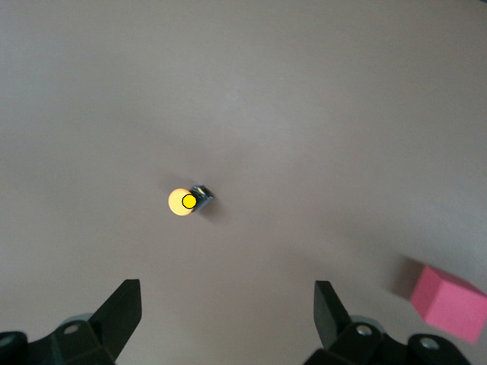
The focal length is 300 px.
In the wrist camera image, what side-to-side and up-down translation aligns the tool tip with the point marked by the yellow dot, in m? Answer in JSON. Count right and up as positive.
{"right_m": -0.070, "up_m": 0.018}

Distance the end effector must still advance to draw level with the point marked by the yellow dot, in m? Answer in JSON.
{"answer_m": 0.253}

